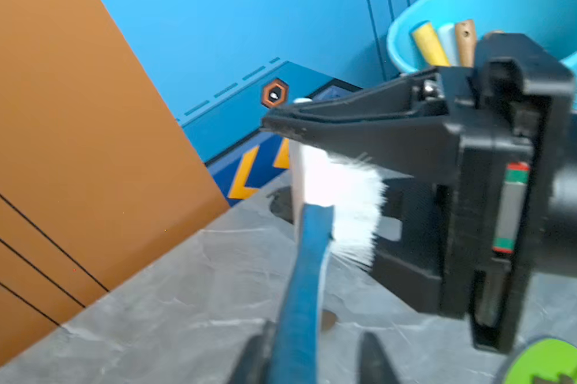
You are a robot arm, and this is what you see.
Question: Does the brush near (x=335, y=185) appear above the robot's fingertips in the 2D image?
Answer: yes

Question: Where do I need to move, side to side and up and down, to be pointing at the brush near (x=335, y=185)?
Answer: right 8 mm and up 8 mm

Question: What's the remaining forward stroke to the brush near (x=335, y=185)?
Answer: about 57 mm

